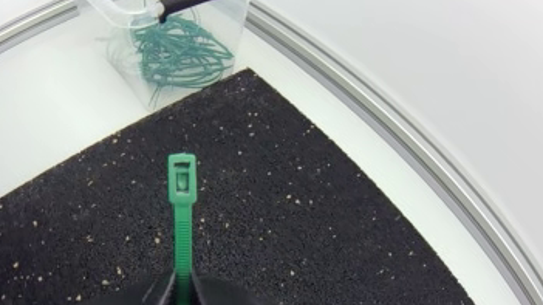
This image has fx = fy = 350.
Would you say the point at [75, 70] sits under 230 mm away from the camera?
No
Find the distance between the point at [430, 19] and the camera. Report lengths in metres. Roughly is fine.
0.38 m
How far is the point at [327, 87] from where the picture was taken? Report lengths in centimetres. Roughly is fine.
53 cm
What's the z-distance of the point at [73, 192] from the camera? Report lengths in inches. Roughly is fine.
14 in
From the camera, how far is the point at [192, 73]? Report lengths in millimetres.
465 mm
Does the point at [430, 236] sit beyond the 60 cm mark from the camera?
No
